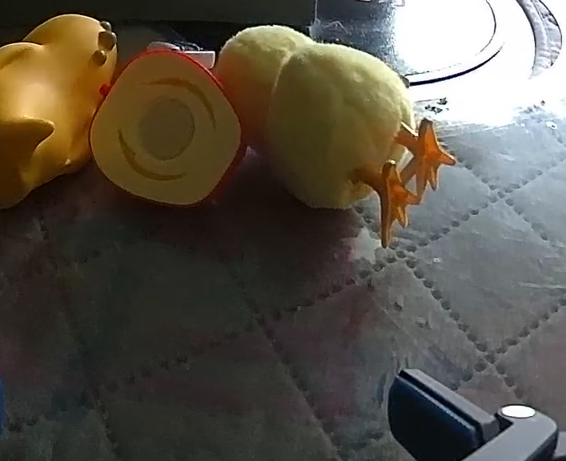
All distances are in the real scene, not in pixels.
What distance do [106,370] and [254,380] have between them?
0.046m

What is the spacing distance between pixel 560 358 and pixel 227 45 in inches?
6.66

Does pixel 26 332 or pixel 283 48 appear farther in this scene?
pixel 283 48

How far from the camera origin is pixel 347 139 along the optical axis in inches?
7.67

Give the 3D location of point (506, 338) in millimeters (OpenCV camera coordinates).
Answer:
(77, 36, 192)

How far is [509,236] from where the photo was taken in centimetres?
22.5

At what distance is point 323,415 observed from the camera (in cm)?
17.2

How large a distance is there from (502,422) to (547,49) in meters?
0.311

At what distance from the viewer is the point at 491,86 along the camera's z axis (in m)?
0.299

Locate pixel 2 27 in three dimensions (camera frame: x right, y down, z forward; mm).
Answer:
(-176, -131, 336)

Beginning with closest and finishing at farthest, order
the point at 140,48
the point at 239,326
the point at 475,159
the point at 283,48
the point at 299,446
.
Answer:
the point at 299,446 → the point at 239,326 → the point at 283,48 → the point at 475,159 → the point at 140,48

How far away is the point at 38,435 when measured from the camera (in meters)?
0.159

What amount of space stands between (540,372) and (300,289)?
0.289 feet

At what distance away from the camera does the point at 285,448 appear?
164 millimetres

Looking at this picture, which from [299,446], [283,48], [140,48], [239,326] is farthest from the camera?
[140,48]

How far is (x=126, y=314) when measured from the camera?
192mm

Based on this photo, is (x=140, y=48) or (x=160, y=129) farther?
(x=140, y=48)

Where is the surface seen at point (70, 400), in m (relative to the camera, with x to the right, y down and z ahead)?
(-0.064, 0.052, 0.168)

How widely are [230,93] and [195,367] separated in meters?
0.102

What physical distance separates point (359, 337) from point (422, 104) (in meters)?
0.140

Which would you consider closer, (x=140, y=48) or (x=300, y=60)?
(x=300, y=60)

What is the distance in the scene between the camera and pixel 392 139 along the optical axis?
0.200m

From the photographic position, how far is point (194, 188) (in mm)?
215
